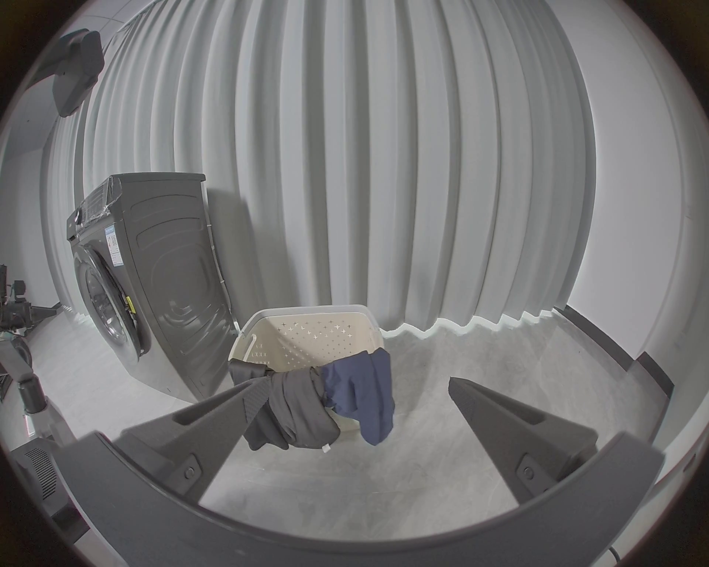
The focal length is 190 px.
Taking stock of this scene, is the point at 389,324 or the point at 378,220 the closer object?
the point at 378,220

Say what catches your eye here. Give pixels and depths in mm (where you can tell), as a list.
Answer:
- navy garment (362,392): 367 mm
- beige laundry basket (311,336): 637 mm
- dark grey garment (291,406): 366 mm
- dark grey washing machine (148,273)
- dark skirting board (606,340)

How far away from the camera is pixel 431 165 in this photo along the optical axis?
0.705 m

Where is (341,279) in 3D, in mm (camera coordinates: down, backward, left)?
(-17, -909, 65)

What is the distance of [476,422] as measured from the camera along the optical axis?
0.072 m

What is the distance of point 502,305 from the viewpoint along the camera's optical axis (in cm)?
93.7

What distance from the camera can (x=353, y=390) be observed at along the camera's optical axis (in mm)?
372

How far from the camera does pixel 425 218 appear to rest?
0.806 m

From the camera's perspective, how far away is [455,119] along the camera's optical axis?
2.030 ft

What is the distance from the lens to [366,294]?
0.981 metres

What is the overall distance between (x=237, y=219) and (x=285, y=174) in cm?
30.5

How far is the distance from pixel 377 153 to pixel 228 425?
0.901 m

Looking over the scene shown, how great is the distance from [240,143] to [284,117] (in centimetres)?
22.0

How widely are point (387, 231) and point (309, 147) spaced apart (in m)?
0.480

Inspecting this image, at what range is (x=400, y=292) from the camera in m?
0.939

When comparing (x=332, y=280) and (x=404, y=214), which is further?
(x=332, y=280)

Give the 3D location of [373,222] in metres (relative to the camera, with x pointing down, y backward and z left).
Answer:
(-0.275, -0.837, -0.085)

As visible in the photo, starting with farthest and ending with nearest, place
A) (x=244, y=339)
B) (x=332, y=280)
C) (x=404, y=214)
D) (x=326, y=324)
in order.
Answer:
(x=332, y=280) > (x=404, y=214) > (x=326, y=324) > (x=244, y=339)
